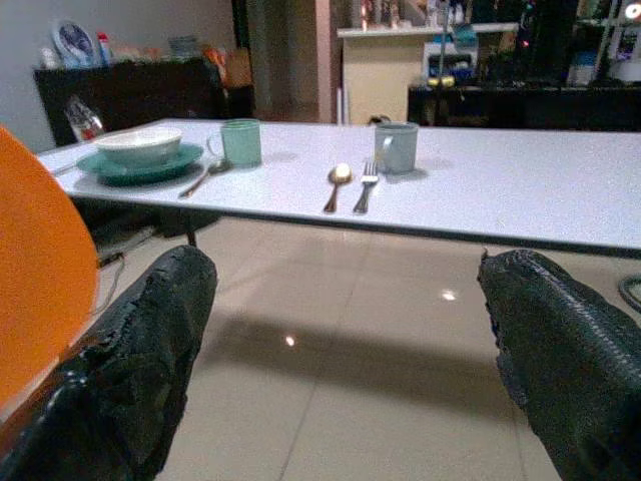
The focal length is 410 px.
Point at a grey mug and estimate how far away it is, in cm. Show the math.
Pixel: (398, 147)
Edge pixels: (374, 147), (415, 150)
Apparent size = √((415 - 374)² + (150 - 147)²) = 41 px
Physical size ≈ 7.1 cm
Depth = focal length · physical size / apparent size = 410 · 7.1 / 41 = 71.0 cm
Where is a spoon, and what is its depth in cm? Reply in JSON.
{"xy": [340, 180], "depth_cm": 68.2}
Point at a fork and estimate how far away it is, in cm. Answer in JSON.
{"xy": [366, 184], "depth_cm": 67.1}
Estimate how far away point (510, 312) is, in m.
0.09
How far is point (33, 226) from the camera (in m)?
0.27
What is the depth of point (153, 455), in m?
0.07
